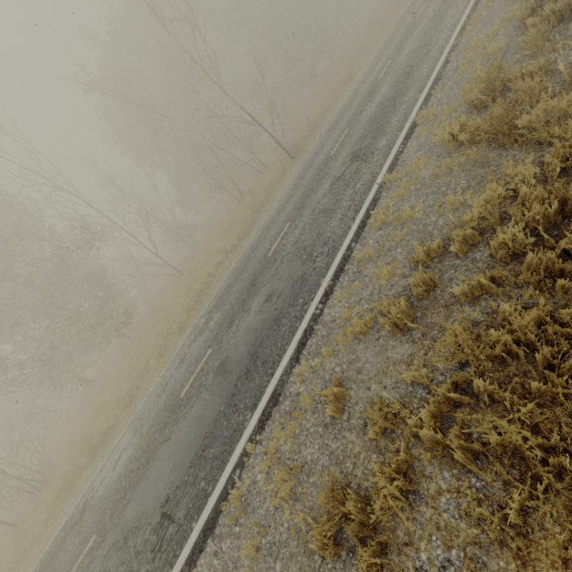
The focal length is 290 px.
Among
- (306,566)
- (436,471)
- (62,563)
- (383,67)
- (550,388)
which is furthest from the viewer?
(383,67)

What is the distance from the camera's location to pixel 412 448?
3.26m

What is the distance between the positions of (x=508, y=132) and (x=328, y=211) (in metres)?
4.36

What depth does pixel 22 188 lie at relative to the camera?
1766cm

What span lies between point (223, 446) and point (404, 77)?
12.9 m

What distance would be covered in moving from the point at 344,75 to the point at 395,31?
3739 mm

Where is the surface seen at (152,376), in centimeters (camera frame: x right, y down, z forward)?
(-573, 384, 1258)

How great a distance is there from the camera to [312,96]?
2819 cm

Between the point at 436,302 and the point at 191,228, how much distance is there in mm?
22648

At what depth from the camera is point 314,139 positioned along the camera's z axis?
55.2 ft

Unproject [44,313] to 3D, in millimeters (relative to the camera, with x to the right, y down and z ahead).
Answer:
(-13413, 1536, 16334)

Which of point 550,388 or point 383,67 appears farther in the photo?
point 383,67

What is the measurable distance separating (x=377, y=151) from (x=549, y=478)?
8.18 m

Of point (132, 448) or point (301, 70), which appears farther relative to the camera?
point (301, 70)

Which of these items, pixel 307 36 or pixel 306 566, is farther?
pixel 307 36

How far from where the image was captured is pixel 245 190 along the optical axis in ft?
76.5

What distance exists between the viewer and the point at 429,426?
3106 millimetres

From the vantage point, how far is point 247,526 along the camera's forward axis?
4.26m

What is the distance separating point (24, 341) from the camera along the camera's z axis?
17.0 m

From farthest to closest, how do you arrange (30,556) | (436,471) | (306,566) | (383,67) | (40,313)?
(40,313) > (383,67) > (30,556) > (306,566) > (436,471)

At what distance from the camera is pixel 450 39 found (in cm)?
953

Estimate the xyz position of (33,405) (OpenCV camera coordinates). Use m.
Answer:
(-18.49, 8.71, 21.59)

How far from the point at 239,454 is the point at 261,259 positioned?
6325 mm
